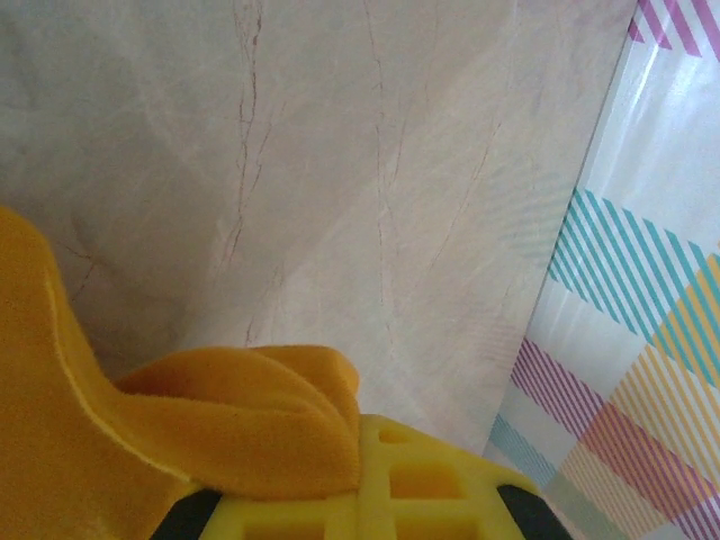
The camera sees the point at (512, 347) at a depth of 0.382m.
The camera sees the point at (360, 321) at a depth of 0.211m.
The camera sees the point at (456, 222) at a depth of 0.209m.
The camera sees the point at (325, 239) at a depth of 0.163m.
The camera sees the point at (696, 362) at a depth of 0.268m.
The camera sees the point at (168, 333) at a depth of 0.145m.
